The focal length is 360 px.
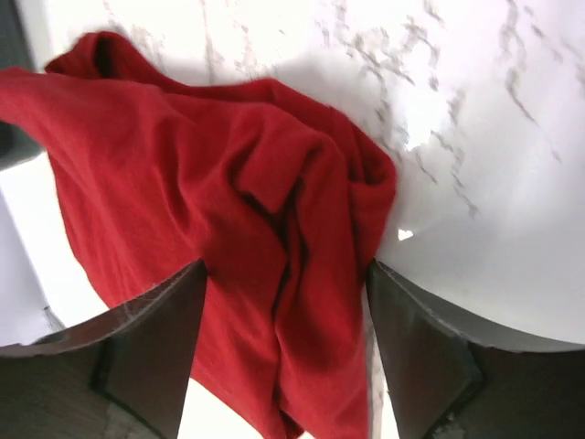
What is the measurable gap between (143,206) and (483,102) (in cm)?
12.9

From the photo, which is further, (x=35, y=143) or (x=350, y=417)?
(x=35, y=143)

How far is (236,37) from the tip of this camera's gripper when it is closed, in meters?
0.103

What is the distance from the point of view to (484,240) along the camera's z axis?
0.117 meters

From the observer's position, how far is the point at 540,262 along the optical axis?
10.9 cm

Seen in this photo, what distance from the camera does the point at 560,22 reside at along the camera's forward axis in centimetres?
8.7

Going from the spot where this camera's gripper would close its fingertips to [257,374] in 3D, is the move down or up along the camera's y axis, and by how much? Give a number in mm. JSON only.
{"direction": "down", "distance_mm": 45}

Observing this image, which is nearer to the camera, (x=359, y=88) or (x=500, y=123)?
(x=500, y=123)

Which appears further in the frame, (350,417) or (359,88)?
(350,417)

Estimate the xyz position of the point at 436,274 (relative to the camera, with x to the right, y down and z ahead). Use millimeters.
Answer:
(55, 20, 133)

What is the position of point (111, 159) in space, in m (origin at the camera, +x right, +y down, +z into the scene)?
(-0.073, -0.025, 0.145)

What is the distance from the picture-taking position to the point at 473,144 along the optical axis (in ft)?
0.359

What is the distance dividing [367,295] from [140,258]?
10.2cm

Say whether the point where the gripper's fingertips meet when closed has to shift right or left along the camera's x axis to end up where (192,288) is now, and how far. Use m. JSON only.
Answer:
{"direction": "left", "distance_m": 0.034}

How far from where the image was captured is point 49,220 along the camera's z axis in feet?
1.535

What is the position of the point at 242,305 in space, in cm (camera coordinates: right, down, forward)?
(-1.9, 3.3, 13.8)

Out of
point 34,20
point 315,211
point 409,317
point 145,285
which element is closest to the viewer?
point 409,317

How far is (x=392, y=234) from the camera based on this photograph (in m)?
0.140

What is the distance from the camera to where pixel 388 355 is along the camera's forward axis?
0.122 meters

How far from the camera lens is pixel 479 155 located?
10.9 centimetres

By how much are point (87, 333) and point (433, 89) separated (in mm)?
116

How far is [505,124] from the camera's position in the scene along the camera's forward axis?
0.335 ft

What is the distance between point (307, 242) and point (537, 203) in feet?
0.235

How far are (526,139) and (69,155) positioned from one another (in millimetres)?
177

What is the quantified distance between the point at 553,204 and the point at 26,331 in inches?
37.50

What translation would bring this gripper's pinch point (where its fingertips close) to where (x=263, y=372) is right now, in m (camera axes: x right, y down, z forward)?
(-0.010, 0.044, 0.003)

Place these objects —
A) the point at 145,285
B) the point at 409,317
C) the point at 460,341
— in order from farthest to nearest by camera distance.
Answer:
the point at 145,285 > the point at 409,317 > the point at 460,341
